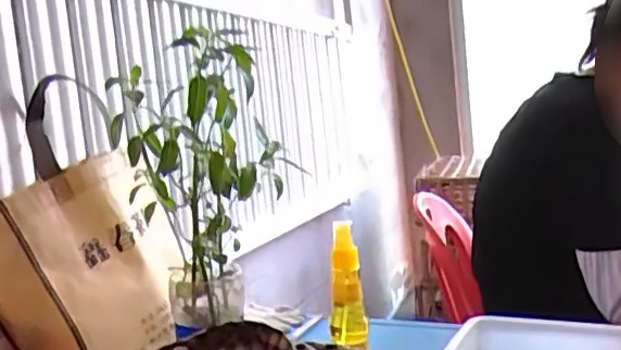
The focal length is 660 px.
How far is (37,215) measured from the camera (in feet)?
2.268

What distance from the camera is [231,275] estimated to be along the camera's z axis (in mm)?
631

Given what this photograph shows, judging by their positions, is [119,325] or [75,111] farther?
[75,111]

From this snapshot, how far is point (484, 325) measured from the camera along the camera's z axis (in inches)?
30.25

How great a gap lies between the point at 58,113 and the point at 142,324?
293mm

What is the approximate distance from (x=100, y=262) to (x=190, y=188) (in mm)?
166

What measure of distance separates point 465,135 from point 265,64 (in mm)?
533

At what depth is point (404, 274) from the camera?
207.9cm

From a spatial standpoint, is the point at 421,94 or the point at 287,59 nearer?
the point at 287,59

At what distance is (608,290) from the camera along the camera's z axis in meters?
0.955

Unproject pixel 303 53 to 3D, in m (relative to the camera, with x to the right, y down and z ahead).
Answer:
(-0.015, -0.249, 1.355)

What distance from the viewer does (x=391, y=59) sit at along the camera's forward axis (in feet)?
4.657

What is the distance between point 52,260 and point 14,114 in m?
0.193

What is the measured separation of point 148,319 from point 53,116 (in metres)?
0.286

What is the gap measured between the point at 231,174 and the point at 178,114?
0.371 ft

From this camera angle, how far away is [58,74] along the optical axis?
81.9 centimetres

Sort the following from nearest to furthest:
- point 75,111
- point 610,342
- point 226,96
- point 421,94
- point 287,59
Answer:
1. point 226,96
2. point 610,342
3. point 75,111
4. point 287,59
5. point 421,94

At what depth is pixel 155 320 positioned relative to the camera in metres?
0.742

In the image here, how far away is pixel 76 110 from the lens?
84.5cm

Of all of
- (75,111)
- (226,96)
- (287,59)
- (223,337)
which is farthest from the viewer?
(287,59)

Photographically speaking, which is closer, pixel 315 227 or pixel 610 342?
pixel 610 342

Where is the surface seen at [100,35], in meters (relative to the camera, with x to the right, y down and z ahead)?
(-0.288, -0.191, 0.902)

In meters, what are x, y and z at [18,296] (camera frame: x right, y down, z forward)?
(-0.300, 0.124, 0.676)
